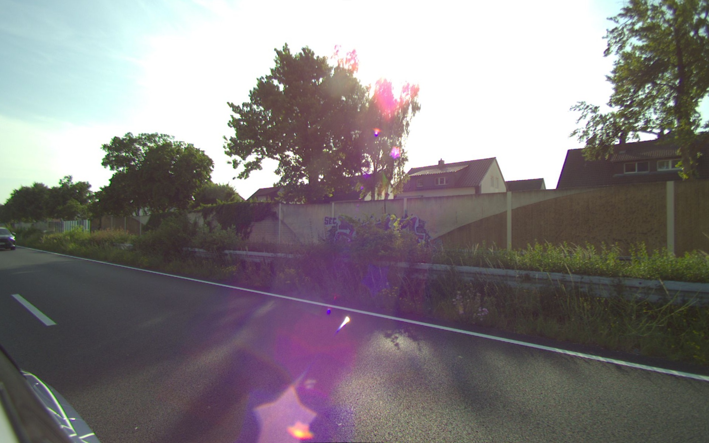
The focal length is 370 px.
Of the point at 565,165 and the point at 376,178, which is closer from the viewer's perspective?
the point at 376,178

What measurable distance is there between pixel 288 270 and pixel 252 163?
24.0m

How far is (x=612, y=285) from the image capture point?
5.21 m

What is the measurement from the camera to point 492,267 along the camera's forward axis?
6.28 metres

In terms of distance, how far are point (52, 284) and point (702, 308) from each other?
537 inches

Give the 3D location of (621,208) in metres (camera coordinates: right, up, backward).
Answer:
(11.20, 0.48, -15.14)

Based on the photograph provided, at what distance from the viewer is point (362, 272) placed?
7.86m

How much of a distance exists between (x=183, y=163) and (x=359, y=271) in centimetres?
4876

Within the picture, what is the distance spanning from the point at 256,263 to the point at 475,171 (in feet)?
122

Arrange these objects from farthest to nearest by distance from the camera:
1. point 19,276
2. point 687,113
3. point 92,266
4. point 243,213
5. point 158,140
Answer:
point 158,140 > point 243,213 > point 687,113 > point 92,266 > point 19,276

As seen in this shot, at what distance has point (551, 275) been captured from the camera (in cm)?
564

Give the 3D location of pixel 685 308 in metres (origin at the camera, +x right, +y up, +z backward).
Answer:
(4.20, -1.06, -4.59)

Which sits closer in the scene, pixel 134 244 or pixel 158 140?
pixel 134 244

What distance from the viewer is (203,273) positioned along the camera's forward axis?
11325 millimetres

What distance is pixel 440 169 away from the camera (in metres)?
47.2

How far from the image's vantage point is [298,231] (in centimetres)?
2837

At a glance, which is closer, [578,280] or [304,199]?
[578,280]

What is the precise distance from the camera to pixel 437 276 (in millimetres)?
6929

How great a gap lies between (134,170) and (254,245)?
49.8 meters

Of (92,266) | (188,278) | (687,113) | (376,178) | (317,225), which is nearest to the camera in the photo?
(188,278)

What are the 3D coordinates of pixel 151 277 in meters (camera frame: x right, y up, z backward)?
(-6.00, -1.68, -11.20)

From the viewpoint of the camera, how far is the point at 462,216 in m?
19.6

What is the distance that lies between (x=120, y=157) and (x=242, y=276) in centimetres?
5160
